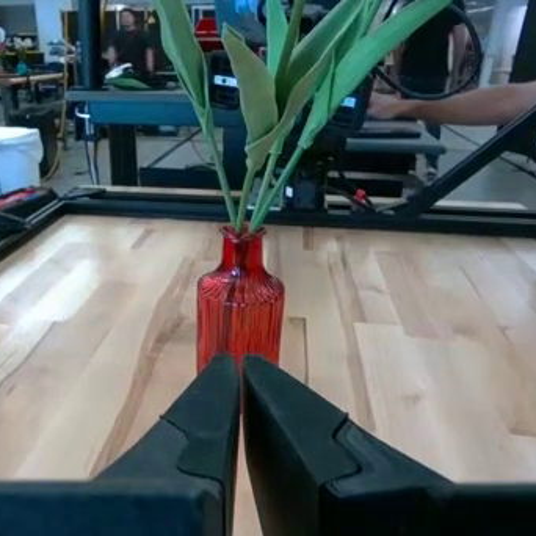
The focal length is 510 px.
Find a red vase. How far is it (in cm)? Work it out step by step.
Position in the image: (240, 292)
Edges: (198, 300), (282, 300)
Size in the image = 282 - 198 = 84 px
True size ≈ 5.5 cm
Depth = focal length × true size / size in the image = 510 × 5.5 / 84 = 33.4 cm
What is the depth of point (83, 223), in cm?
74.5
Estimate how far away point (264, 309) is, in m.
0.326
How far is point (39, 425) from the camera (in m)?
0.346
